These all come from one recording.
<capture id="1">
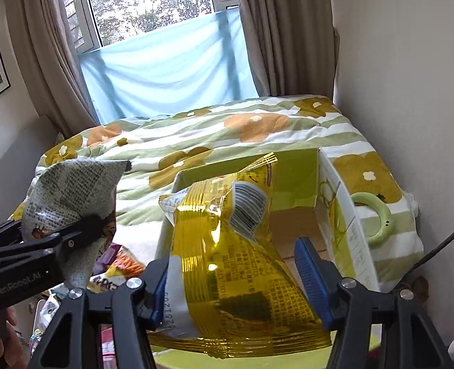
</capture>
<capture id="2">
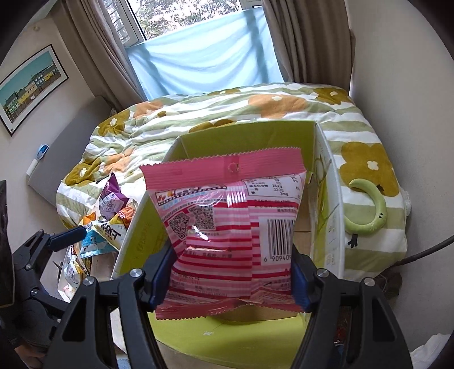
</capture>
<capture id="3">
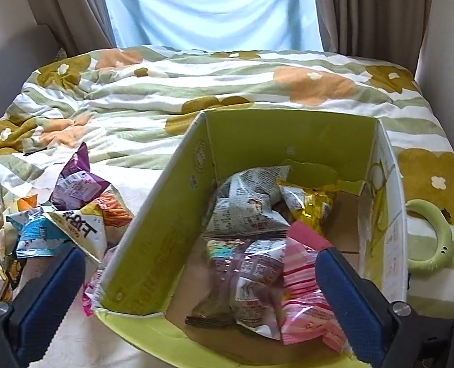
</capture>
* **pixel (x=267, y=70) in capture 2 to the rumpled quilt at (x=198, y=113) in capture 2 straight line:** 0.75 m
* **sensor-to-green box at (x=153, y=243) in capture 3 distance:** 0.29 m
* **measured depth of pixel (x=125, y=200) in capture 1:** 0.81 m
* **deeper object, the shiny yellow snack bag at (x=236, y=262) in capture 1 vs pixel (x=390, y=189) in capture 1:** pixel (x=390, y=189) in capture 1
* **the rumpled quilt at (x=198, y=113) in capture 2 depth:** 0.93 m
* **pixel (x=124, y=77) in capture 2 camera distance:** 1.05 m
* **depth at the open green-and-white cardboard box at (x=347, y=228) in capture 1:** 0.24 m
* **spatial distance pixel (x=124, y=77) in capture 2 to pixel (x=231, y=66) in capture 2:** 0.94 m
